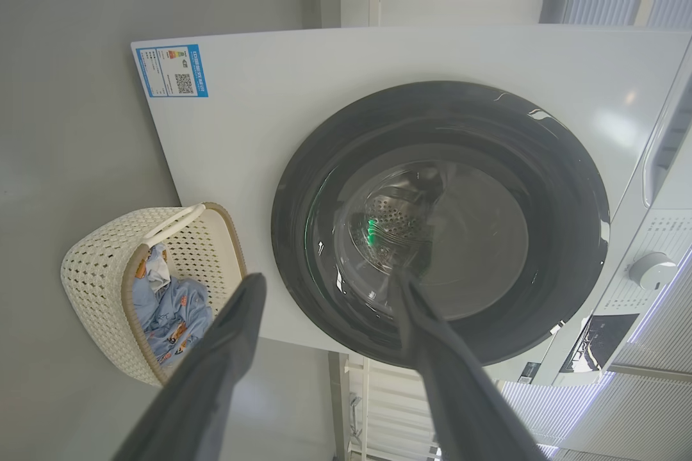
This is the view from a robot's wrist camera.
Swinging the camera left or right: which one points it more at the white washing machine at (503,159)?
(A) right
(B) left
A

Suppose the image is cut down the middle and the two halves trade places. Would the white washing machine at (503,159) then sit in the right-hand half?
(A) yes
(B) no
B

